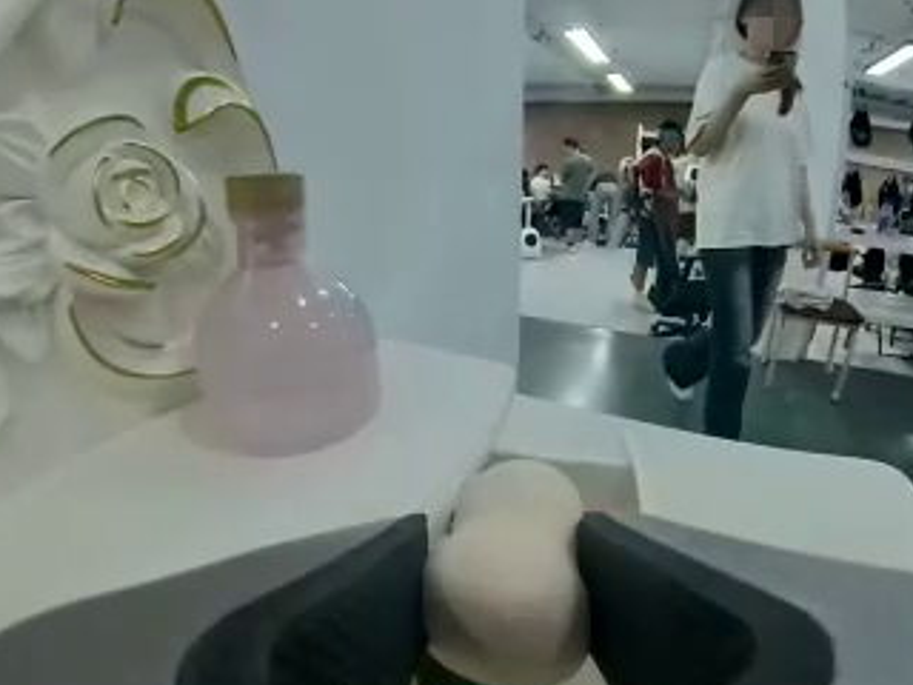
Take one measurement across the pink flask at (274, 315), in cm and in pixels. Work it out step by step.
Physical span ≈ 6.4 cm
Edges: (203, 315), (366, 315)
Apparent span = 366 - 203 = 163 px
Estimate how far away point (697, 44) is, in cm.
376.1
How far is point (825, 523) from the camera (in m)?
0.216
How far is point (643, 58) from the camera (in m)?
3.954
